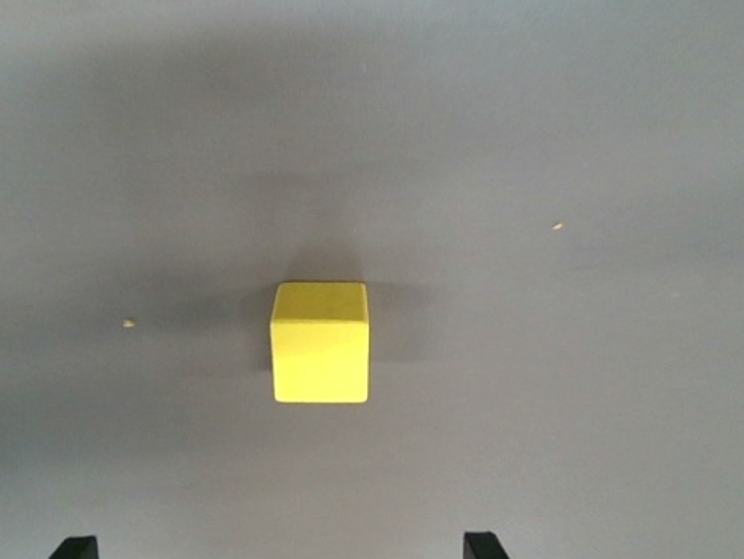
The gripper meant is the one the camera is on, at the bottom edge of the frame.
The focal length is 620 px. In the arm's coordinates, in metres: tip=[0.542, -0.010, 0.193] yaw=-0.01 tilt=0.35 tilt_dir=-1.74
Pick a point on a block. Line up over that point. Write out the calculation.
Block: pixel (321, 345)
Spot straight below the gripper: (319, 263)
Error right in the image ~ 0.003 m
Error up in the image ~ -0.026 m
Image right, in the arm's axes = (cos(yaw), sin(yaw)) = (cos(-0.01), sin(-0.01)) = (1.000, -0.010)
Image up, in the arm's axes = (-sin(yaw), cos(yaw)) = (0.010, 1.000)
Move = error right * image right + error up * image up = 0.003 * (1.000, -0.010) + (-0.026) * (0.010, 1.000) = (0.003, -0.026) m
New position = tip + move = (0.542, -0.010) + (0.003, -0.026) = (0.545, -0.036) m
Length of the move = sqrt(0.003**2 + (-0.026)**2) = 0.026 m
Lined up before the move (within 0.02 m)? 0.026 >= 0.02, so no
